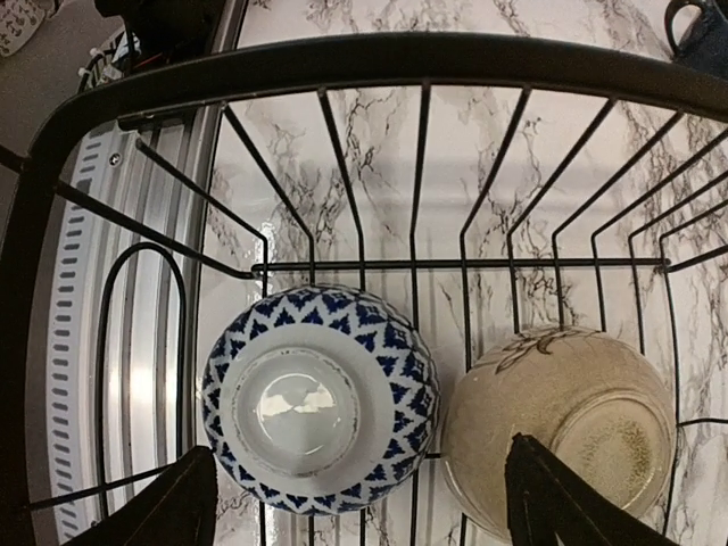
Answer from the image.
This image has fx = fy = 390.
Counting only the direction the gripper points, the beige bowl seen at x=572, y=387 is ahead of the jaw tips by 1.2 in.
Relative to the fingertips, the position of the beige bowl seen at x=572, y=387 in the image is higher.
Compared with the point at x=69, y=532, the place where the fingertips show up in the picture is higher.
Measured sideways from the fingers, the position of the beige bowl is 3.1 in to the right.
